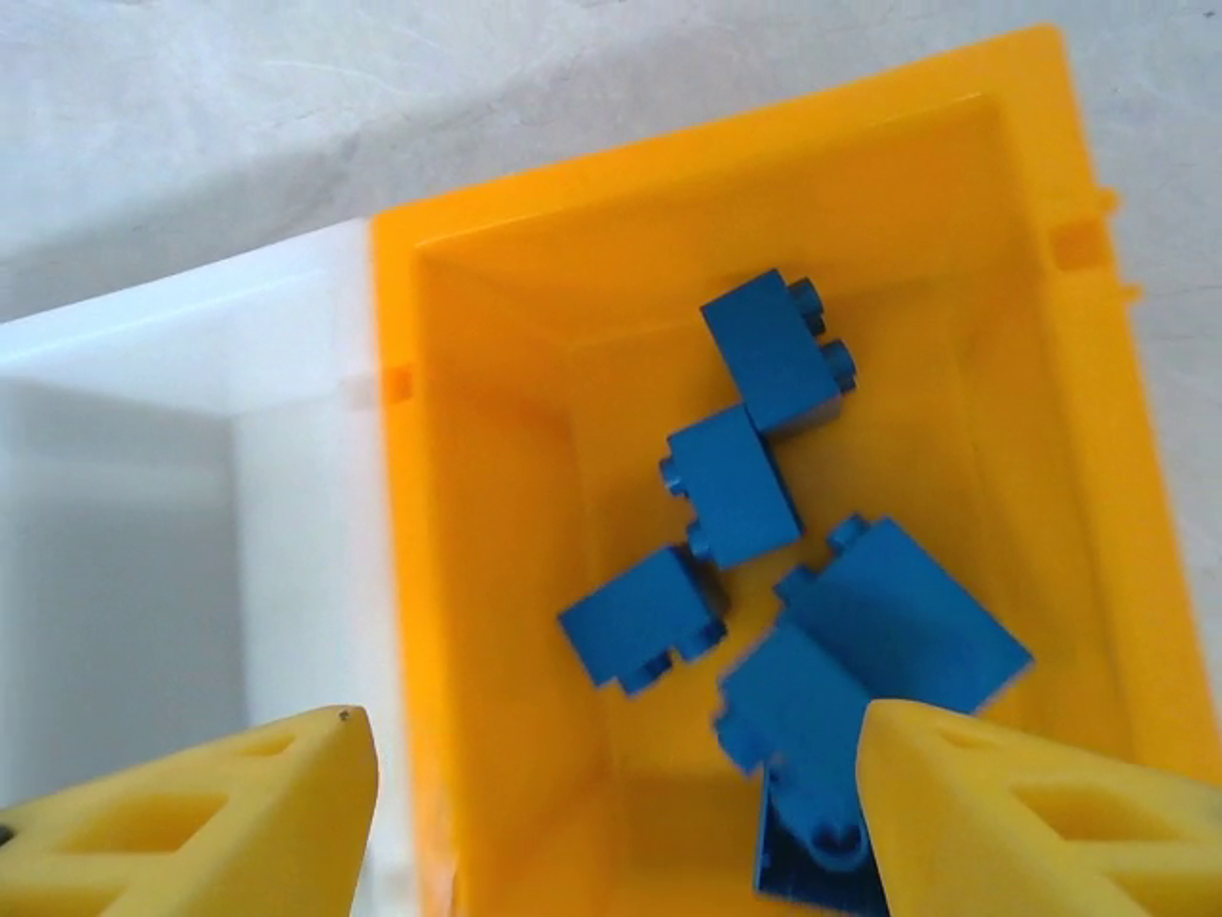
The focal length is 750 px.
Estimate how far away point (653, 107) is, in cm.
21.3
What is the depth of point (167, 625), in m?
0.213
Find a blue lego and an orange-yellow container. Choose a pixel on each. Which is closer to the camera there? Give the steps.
Blue lego: pixel (718, 467), depth ≈ 16.5 cm
Orange-yellow container: pixel (930, 190), depth ≈ 13.8 cm
Comparison: 13.8 < 16.5
Closer to the camera: orange-yellow container
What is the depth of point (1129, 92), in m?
0.175
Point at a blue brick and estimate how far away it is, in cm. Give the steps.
Location: (884, 610)
Opposite edges: (854, 675), (949, 576)
Apparent size = √((949 - 854)² + (675 - 576)²) = 137 px
Physical size ≈ 2.7 cm
Depth = focal length × physical size / apparent size = 750 × 2.7 / 137 = 14.8 cm
